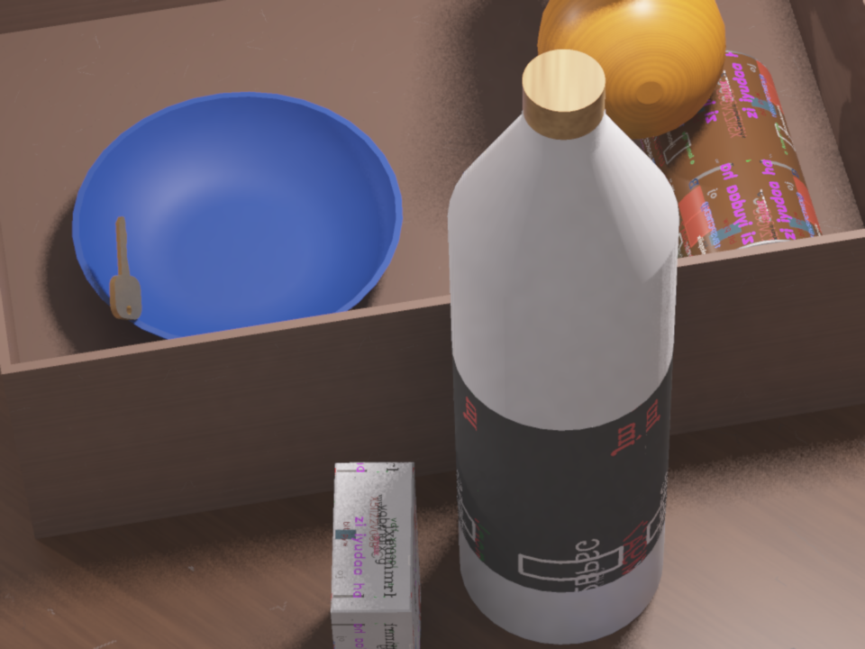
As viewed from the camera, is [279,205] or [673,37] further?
[279,205]

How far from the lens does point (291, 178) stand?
5.457ft

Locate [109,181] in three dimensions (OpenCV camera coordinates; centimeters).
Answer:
(-14.9, -6.6, 164.4)

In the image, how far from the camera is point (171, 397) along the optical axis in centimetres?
149.3

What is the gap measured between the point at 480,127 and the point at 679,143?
4.85 inches

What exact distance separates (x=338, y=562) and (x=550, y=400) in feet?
0.38

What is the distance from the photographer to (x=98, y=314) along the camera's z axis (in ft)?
5.34

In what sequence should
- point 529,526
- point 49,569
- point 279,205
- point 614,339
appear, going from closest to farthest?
point 614,339 < point 529,526 < point 49,569 < point 279,205

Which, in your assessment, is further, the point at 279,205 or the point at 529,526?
the point at 279,205

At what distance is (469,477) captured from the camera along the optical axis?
145.6 centimetres

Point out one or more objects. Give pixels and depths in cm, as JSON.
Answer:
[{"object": "box", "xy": [375, 557], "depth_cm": 142.5}, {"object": "key", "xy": [123, 282], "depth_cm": 157.6}]

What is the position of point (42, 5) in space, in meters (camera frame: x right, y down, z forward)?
(-0.188, -0.154, 1.723)

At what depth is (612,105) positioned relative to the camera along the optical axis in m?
1.56

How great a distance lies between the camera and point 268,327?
147.1 centimetres

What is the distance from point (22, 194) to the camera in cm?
167.1

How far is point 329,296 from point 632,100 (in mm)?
169

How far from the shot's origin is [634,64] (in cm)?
155.1

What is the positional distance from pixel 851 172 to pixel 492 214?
1.205 ft
